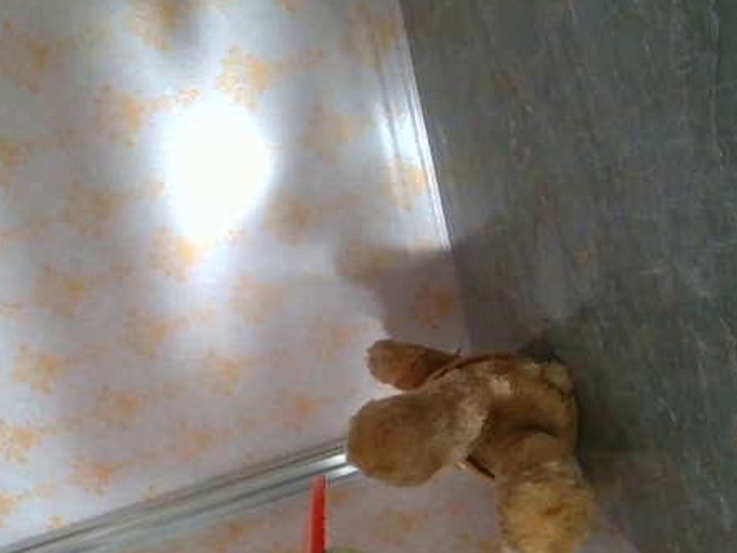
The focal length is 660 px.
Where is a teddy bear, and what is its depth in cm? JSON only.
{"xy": [475, 435], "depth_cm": 45.1}
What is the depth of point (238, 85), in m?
0.617
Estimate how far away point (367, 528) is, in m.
0.683
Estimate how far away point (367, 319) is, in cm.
73.0
